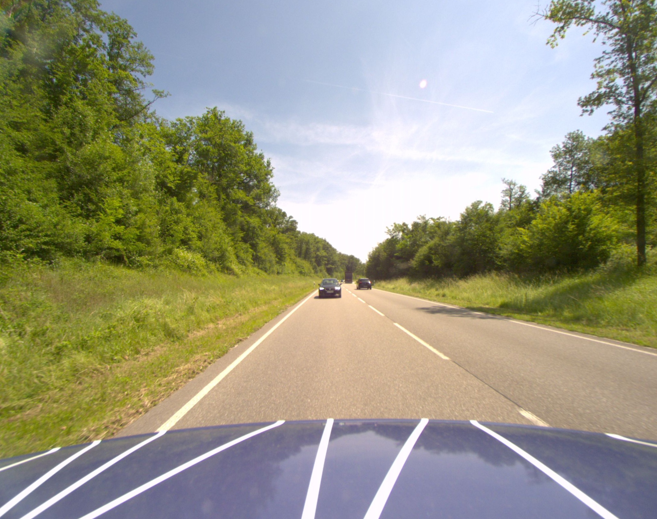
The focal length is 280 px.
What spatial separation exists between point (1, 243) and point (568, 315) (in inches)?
737

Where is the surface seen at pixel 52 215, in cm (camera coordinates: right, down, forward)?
(-1023, -159, 1060)

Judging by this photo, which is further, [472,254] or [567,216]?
[472,254]

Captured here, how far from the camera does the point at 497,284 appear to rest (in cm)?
1894

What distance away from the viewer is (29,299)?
23.8 feet

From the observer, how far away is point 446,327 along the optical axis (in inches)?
348

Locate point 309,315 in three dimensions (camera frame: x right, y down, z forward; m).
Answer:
(-0.86, 2.51, 12.30)

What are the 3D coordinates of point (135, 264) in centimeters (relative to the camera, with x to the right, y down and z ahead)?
(-989, 31, 1442)

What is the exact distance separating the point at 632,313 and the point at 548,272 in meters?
9.10

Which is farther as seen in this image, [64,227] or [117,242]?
[117,242]

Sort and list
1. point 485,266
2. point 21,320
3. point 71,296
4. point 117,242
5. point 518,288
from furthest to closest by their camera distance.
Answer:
1. point 485,266
2. point 518,288
3. point 117,242
4. point 71,296
5. point 21,320

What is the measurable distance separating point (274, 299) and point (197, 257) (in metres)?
7.28

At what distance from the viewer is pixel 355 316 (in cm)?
1154

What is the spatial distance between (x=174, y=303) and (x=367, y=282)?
24.9 m

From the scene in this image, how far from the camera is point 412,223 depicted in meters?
51.3

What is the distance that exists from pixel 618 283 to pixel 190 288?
20962 mm

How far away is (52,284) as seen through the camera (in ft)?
28.4

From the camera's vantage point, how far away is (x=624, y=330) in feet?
25.7

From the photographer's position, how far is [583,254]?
15601mm

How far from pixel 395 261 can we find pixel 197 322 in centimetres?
4709

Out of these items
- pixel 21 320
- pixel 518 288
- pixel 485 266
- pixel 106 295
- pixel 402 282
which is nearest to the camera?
pixel 21 320

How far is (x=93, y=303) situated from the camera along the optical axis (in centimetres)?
887

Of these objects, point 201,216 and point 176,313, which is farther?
point 201,216
